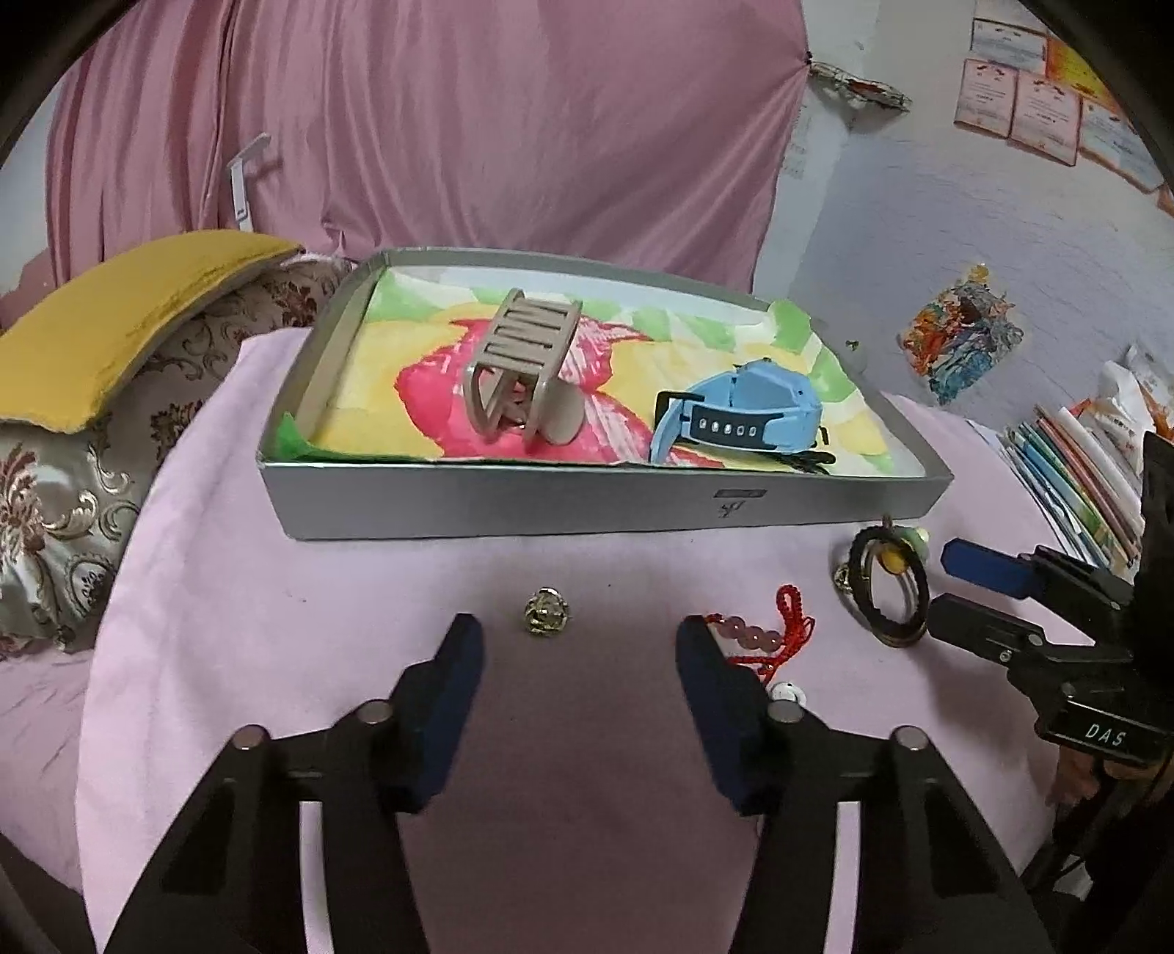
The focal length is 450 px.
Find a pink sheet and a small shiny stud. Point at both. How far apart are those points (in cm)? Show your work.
Pink sheet: pixel (613, 130), depth ≈ 86.5 cm
Small shiny stud: pixel (548, 614), depth ≈ 13.7 cm
Offset across the image ≈ 102.9 cm
Depth offset = 86.5 − 13.7 = 72.8 cm
Distance = √(offset across the image² + depth offset²) = √(102.9² + 72.8²) = 126.0 cm
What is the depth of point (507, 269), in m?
0.308
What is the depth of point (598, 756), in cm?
11.2
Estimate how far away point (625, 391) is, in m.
0.239
